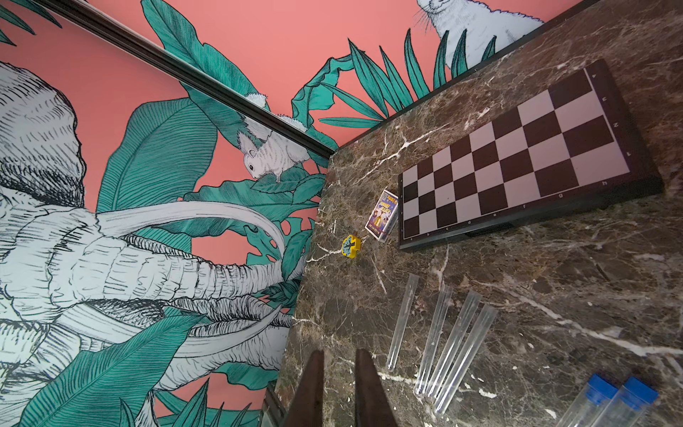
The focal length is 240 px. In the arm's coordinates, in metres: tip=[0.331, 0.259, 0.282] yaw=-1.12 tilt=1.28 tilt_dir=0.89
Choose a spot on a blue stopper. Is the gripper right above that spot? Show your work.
Blue stopper: at (601, 392)
Where the gripper would land: (574, 378)
Offset right in the picture ≈ 0.017 m
Offset up in the picture ≈ -0.009 m
Picture right, in the arm's axes = (cos(yaw), sin(yaw)) = (cos(-1.12), sin(-1.12)) = (0.436, -0.900)
Picture up, in the arm's axes = (-sin(yaw), cos(yaw)) = (0.900, 0.436)
Move = offset right × picture right + offset up × picture up = 0.017 × (0.436, -0.900) + (-0.009) × (0.900, 0.436) = (-0.001, -0.019) m
New position = tip + move = (0.331, 0.259) + (-0.001, -0.019) = (0.330, 0.240) m
Distance to move = √((-0.001)² + (-0.019)²) = 0.019 m
Lined up (within 0.02 m)? 0.019 < 0.02, so yes
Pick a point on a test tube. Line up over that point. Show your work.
Test tube: at (413, 279)
Where the gripper would land: (574, 378)
Offset right in the picture ≈ -0.153 m
Offset up in the picture ≈ 0.134 m
Picture right, in the arm's axes = (cos(yaw), sin(yaw)) = (cos(-1.12), sin(-1.12)) = (0.436, -0.900)
Picture up, in the arm's axes = (-sin(yaw), cos(yaw)) = (0.900, 0.436)
Move = offset right × picture right + offset up × picture up = -0.153 × (0.436, -0.900) + 0.134 × (0.900, 0.436) = (0.054, 0.196) m
New position = tip + move = (0.331, 0.259) + (0.054, 0.196) = (0.385, 0.455) m
Distance to move = √(0.054² + 0.196²) = 0.203 m
Lined up before the move (within 0.02 m)? 0.203 ≥ 0.02, so no
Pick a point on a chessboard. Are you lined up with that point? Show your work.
Chessboard: at (558, 159)
Where the gripper would land: (574, 378)
Offset right in the picture ≈ 0.076 m, ignoring height (the point only appears left of the landing spot because of the viewpoint)
Offset up in the picture ≈ 0.187 m
Picture right, in the arm's axes = (cos(yaw), sin(yaw)) = (cos(-1.12), sin(-1.12)) = (0.436, -0.900)
Picture up, in the arm's axes = (-sin(yaw), cos(yaw)) = (0.900, 0.436)
Move = offset right × picture right + offset up × picture up = 0.076 × (0.436, -0.900) + 0.187 × (0.900, 0.436) = (0.201, 0.013) m
New position = tip + move = (0.331, 0.259) + (0.201, 0.013) = (0.532, 0.272) m
Distance to move = √(0.201² + 0.013²) = 0.201 m
Lined up (within 0.02 m)? 0.201 ≥ 0.02, so no
